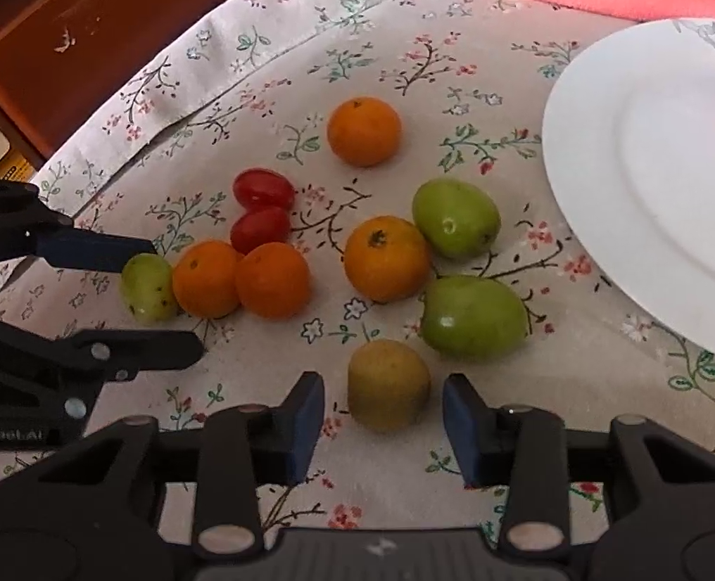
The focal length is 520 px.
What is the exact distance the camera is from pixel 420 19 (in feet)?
0.98

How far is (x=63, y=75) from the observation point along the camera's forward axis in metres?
0.29

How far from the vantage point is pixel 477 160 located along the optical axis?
216 millimetres

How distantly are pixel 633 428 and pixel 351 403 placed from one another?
0.329 feet

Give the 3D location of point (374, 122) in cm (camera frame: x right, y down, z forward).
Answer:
(0.7, -7.3, 22.0)

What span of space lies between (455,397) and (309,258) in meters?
0.12

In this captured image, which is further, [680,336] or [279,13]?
[279,13]

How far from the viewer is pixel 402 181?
22.6cm

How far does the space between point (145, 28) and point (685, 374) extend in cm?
36.4

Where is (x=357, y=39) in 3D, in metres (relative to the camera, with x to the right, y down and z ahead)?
(-0.001, -0.158, 0.303)

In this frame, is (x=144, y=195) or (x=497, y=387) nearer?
(x=497, y=387)

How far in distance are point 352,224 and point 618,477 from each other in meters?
0.17

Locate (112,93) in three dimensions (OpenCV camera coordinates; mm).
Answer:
(-174, -136, 322)

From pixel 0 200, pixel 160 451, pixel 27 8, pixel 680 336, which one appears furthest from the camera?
pixel 27 8

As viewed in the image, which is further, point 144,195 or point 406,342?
point 144,195

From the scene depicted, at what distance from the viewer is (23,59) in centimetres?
26.7

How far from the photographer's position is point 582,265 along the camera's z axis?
0.18 meters

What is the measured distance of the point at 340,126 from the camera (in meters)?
0.23

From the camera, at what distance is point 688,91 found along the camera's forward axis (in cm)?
20.0

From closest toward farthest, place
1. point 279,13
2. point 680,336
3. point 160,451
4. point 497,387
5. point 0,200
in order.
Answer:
1. point 160,451
2. point 680,336
3. point 497,387
4. point 0,200
5. point 279,13

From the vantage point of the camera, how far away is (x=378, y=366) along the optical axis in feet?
0.53

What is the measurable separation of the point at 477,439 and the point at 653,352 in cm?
9.5

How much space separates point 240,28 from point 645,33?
253mm
